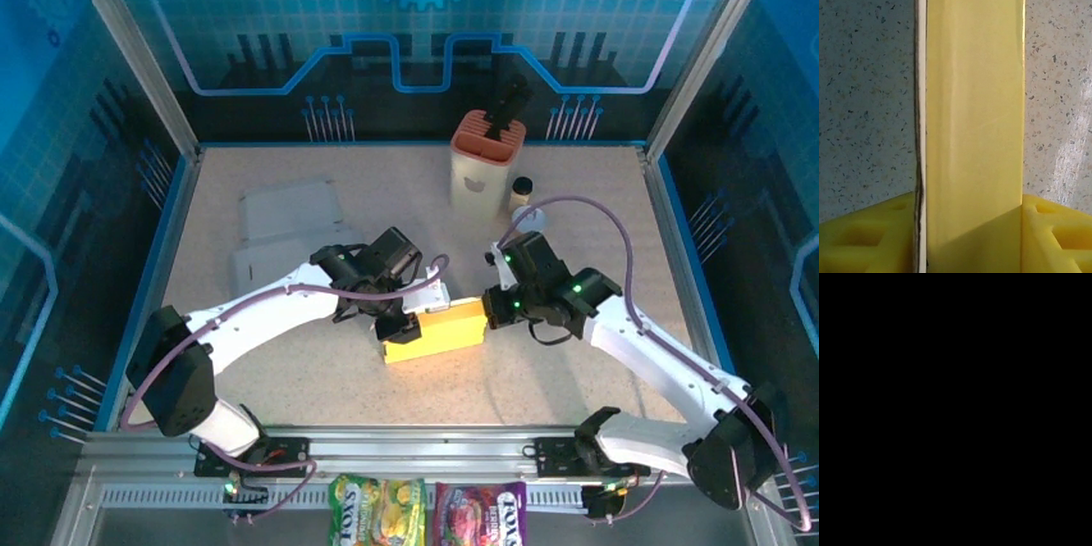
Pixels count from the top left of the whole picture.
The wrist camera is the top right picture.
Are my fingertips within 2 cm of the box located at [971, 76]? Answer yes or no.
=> No.
